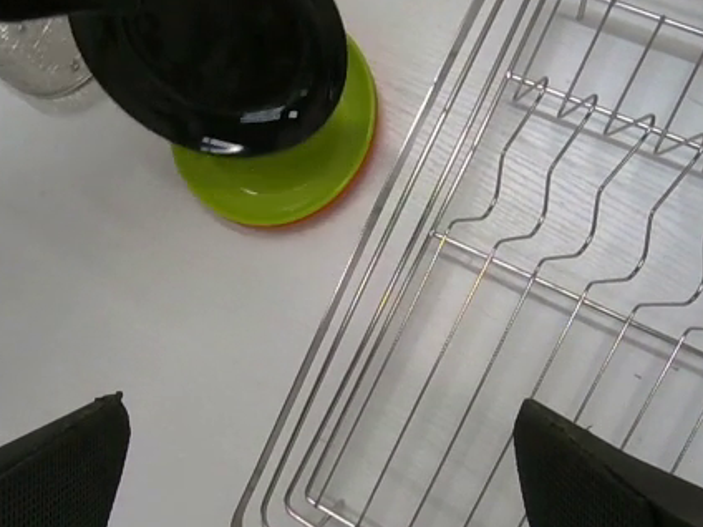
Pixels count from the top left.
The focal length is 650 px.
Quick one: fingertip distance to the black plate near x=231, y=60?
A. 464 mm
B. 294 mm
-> B
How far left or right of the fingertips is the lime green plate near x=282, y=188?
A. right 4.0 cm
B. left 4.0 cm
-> B
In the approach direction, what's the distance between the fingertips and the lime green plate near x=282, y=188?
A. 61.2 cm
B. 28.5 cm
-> B
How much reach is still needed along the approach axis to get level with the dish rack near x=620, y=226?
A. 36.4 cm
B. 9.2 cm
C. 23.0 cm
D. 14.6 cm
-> C
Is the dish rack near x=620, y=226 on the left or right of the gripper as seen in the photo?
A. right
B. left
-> A
